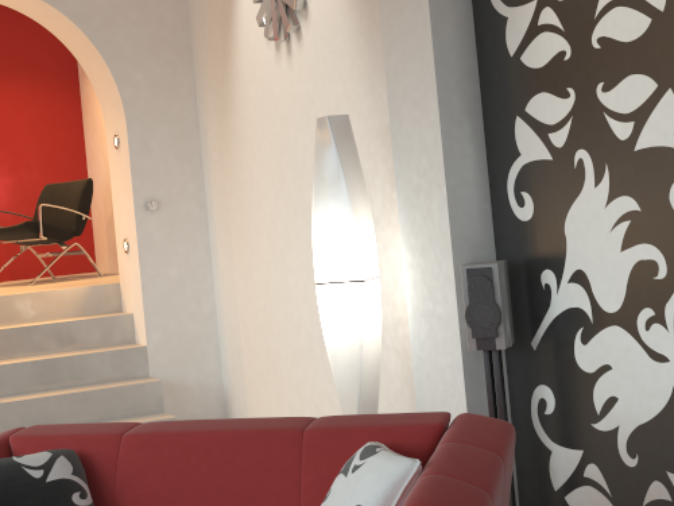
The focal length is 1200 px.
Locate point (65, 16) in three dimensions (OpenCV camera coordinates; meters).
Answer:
(-1.73, -1.51, 7.45)

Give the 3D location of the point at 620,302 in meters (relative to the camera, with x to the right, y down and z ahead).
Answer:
(0.97, 0.17, 4.27)

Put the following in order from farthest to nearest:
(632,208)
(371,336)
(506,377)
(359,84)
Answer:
(359,84), (371,336), (506,377), (632,208)

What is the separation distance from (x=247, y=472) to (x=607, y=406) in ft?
4.83

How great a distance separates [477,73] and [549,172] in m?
0.58

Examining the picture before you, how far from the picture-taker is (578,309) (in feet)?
14.7

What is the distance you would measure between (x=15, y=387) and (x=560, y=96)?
4.24 meters

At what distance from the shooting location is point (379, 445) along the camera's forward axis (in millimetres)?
3360

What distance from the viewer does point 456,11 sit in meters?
4.84

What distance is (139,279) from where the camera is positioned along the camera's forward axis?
768 centimetres

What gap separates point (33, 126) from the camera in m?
10.3

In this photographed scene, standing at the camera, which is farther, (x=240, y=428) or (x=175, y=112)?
(x=175, y=112)

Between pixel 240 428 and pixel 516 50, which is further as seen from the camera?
pixel 516 50

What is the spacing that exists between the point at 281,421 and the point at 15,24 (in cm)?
749

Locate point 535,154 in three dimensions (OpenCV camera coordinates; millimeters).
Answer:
(743, -373, 4606)

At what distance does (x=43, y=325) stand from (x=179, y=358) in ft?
2.99

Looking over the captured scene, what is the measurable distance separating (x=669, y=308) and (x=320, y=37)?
2.69 m

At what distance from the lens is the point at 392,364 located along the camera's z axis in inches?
228

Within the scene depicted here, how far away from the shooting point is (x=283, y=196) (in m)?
6.73

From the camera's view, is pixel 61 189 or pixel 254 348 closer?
pixel 254 348

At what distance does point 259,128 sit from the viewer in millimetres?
6940

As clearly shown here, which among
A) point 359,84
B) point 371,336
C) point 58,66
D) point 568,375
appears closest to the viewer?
point 568,375

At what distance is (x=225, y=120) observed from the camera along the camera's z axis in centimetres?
741
